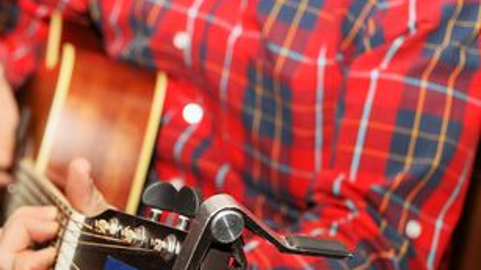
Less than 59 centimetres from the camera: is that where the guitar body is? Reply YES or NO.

NO

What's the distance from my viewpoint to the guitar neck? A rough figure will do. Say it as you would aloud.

one hundred thirty-five centimetres

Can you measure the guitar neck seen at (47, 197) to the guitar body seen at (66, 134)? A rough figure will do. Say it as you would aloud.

eleven centimetres

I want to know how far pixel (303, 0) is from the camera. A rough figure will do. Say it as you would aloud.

one hundred thirty-three centimetres

